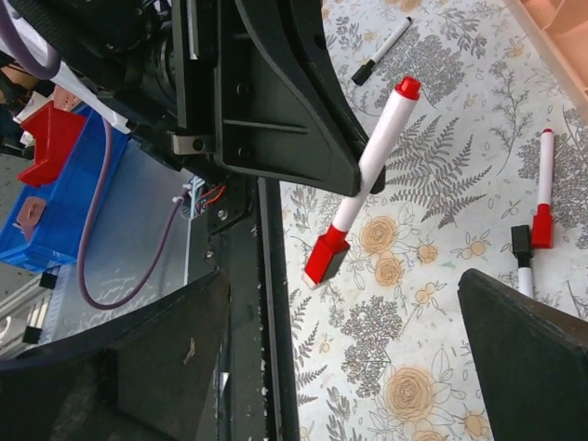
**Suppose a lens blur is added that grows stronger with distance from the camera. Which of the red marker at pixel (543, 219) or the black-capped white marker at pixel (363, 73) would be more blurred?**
the black-capped white marker

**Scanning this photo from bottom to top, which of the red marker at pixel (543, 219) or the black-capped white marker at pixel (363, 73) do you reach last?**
the black-capped white marker

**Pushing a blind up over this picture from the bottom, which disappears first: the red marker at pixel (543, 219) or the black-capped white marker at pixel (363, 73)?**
the red marker

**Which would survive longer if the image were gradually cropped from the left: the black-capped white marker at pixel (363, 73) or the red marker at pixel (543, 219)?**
the red marker

